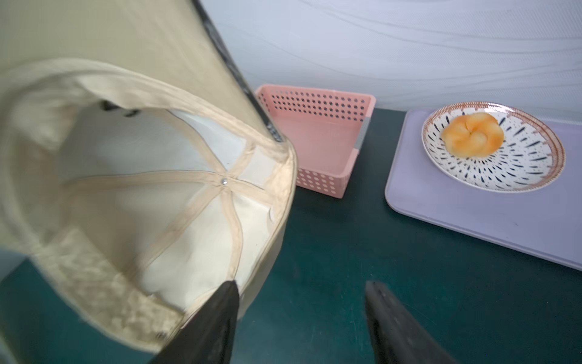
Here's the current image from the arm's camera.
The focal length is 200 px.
gripper advance to level with the lilac tray near column 472, row 220 (millimeters) = 213
fingertips to the golden bun near column 471, row 139 (millimeters) = 445
lateral correction for the lilac tray near column 472, row 220 = right
